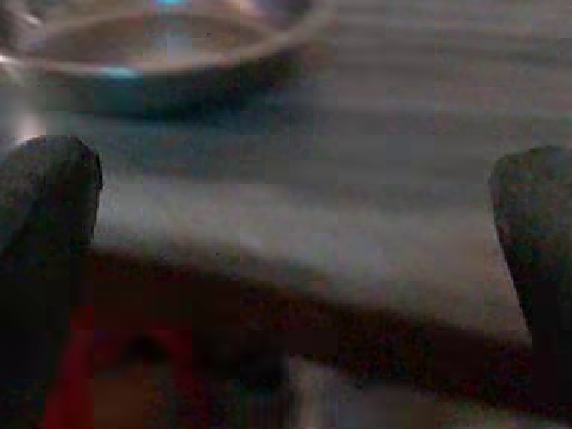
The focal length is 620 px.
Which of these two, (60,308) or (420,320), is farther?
(420,320)

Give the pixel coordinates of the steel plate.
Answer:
(143, 31)

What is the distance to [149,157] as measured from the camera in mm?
189

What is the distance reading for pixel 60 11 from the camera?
0.872 ft

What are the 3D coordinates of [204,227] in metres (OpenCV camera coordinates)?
(-0.022, 0.003, 0.165)

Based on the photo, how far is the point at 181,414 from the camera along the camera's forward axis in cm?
87.0

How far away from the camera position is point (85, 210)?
0.088 meters

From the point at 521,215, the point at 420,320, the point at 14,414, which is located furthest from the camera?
the point at 420,320

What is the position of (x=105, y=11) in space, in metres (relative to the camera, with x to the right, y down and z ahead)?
(-0.084, -0.095, 0.275)

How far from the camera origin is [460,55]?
0.827ft

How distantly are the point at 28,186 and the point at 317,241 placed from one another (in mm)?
95

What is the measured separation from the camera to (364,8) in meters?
0.292

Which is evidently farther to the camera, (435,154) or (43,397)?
(435,154)

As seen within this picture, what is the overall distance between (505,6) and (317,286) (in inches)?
8.35

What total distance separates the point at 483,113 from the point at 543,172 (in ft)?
0.425

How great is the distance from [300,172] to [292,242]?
3.0cm

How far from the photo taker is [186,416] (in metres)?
0.869

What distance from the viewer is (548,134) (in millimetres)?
202
